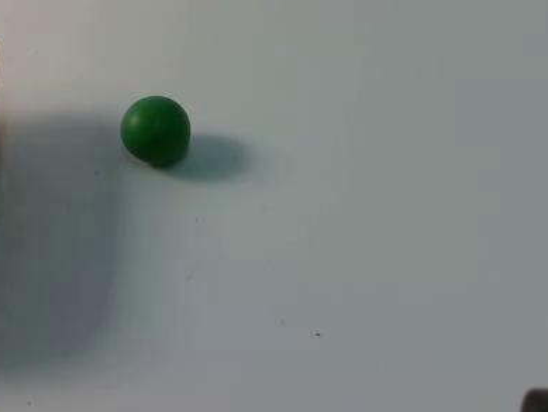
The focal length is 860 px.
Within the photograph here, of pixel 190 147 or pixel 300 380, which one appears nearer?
pixel 300 380

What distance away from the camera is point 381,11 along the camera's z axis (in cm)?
65.4

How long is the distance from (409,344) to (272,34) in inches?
11.21

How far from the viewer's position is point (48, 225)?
528 mm

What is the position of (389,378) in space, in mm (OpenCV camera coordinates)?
(59, 89, 443)

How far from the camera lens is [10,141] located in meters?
0.581

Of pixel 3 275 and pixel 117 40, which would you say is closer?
pixel 3 275

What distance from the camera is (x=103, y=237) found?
518mm

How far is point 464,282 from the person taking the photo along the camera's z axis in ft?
1.576

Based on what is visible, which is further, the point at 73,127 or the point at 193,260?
the point at 73,127

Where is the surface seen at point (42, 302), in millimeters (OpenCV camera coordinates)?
(-132, 55, 488)

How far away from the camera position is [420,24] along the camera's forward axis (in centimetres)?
64.0

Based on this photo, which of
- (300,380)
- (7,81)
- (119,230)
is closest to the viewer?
(300,380)

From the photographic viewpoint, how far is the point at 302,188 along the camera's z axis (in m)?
0.536

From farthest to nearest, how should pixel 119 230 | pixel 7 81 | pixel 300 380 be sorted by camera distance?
pixel 7 81 → pixel 119 230 → pixel 300 380

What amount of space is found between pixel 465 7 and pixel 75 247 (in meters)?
0.343

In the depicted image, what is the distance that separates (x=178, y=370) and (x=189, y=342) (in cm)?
1.8

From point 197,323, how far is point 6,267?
0.126 metres

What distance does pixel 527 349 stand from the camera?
45.0 centimetres

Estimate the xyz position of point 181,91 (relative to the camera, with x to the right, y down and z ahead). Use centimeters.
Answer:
(-6.6, -8.1, 60.6)

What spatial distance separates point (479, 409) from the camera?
0.428m

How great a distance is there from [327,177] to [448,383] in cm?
15.9

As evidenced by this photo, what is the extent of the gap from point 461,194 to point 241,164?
139mm
